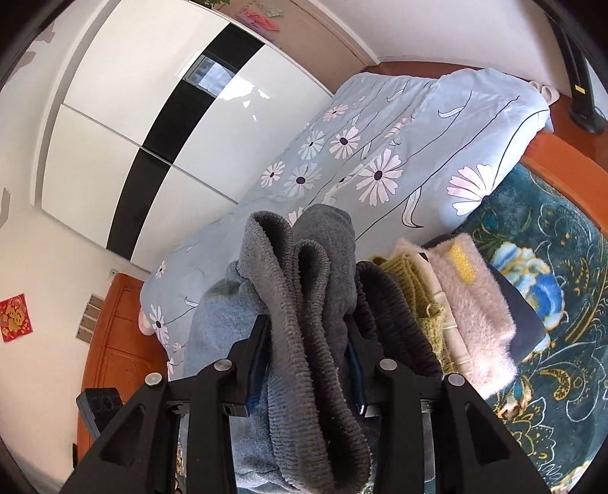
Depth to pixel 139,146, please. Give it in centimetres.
Close to 116.4 centimetres.

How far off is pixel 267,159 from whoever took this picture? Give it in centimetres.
About 148.9 centimetres from the camera.

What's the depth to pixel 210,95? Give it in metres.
I'd estimate 1.104 metres.

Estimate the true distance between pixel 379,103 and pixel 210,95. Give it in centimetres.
roughly 106.9 centimetres

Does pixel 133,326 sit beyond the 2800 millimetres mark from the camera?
no

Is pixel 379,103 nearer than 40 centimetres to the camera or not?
no

